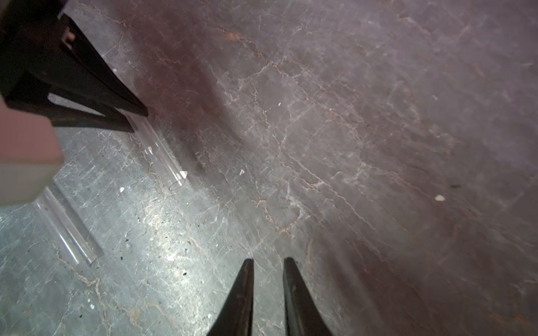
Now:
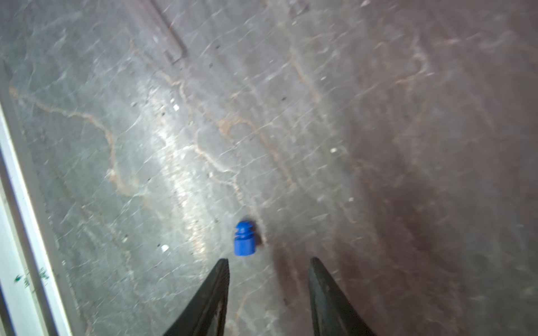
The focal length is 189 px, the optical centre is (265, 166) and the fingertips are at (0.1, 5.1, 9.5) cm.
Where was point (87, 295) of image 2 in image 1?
out of view
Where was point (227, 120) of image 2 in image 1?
[137, 307]
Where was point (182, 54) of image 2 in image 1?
[98, 254]
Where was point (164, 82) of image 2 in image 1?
[82, 284]
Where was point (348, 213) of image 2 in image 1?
out of view
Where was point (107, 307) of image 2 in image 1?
out of view
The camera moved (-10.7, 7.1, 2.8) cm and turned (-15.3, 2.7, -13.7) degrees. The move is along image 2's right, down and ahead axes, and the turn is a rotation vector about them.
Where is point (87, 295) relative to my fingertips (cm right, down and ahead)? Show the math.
Match in image 1: out of view, so can't triangulate
Depth by eye ≈ 14.4 cm
Right of the camera ≈ -13.6 cm
Down from the camera ≈ 9.3 cm
From the fingertips = (right, down, depth) − fingertips = (-13.6, 9.3, 14.4) − (0.1, 5.1, 9.5) = (-13.7, 4.2, 4.9) cm
Between the fingers? no
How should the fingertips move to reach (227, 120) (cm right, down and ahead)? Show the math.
Match in image 1: (137, 307)
Lens distortion: small
With the camera's turn undone = (137, 307) rotated by (15.3, -2.7, 13.7) degrees = (119, 214)
Parallax in x = 119 − 227 = -108 px
Pixels from centre = 119 − 265 = -146 px
Depth = (focal length × move right − pixels from centre × move ahead) ÷ parallax = (189 × (-10.7) − (-146) × 2.8) ÷ (-108) = (-2022.3 − (-408.8)) ÷ (-108) = -1613.5 ÷ (-108) = 14.9 cm
Right of the camera ≈ -3.0 cm
Down from the camera ≈ -3.4 cm
From the fingertips = (right, down, depth) − fingertips = (-3.0, -3.4, 14.9) − (0.1, 5.1, 9.5) = (-3.1, -8.5, 5.4) cm
Between the fingers? no
